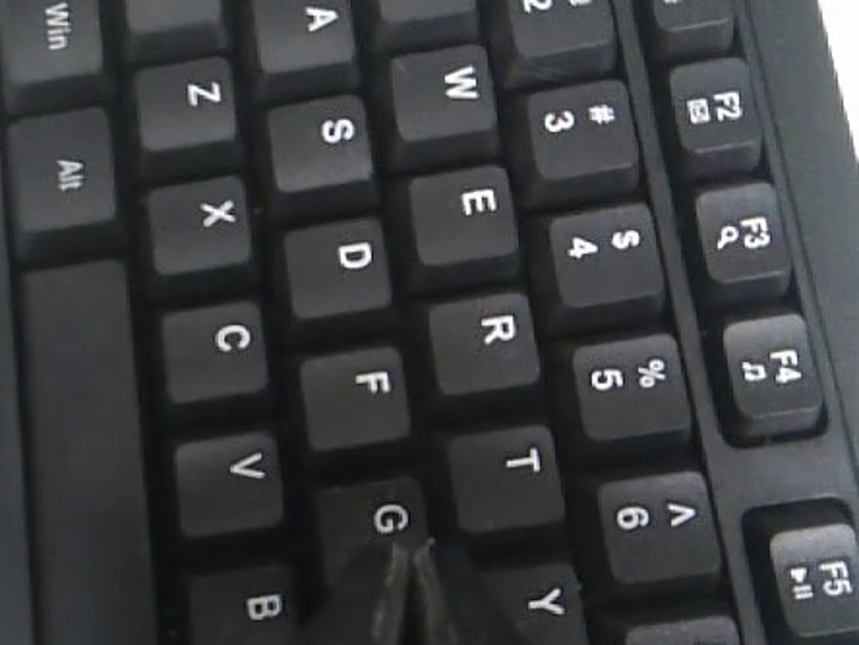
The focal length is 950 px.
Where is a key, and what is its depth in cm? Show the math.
Pixel: (60, 157)
Edge pixels: (52, 117), (71, 257)
Apparent size = sqrt((71 - 52)^2 + (257 - 117)^2) = 141 px
Physical size ≈ 2.2 cm
Distance = focal length * physical size / apparent size = 950 * 2.2 / 141 = 14.8 cm
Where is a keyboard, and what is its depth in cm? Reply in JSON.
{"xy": [310, 264], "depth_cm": 13.6}
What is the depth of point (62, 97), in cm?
14.5
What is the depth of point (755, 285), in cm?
13.1
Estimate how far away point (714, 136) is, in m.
0.14
